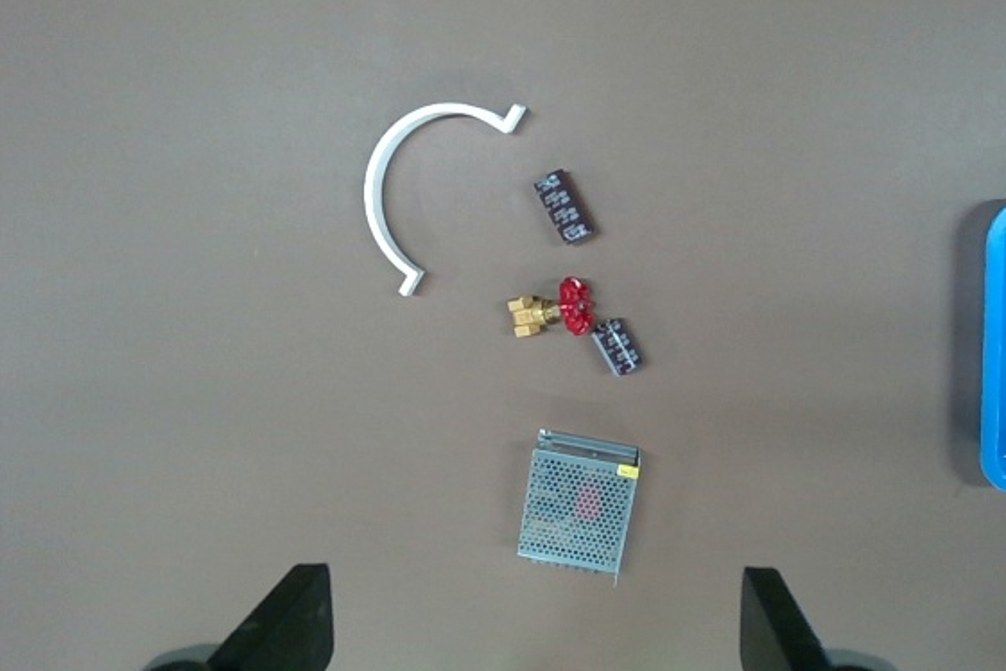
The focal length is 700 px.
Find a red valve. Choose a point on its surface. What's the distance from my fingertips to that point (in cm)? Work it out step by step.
Where the fingertips would meet: at (535, 606), depth ~ 16.4 cm
Red valve: at (576, 304), depth ~ 60.8 cm
Forward = object depth - fingertip depth = 60.8 - 16.4 = 44.4 cm
Right of the fingertips ~ 0.8 cm
Down from the fingertips ~ -9.6 cm
Distance = sqrt(forward**2 + right**2 + down**2) = sqrt(44.4**2 + 0.8**2 + (-9.6)**2) = 45.4 cm
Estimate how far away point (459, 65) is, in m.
0.613
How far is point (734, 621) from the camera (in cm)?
69.7
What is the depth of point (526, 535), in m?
0.657
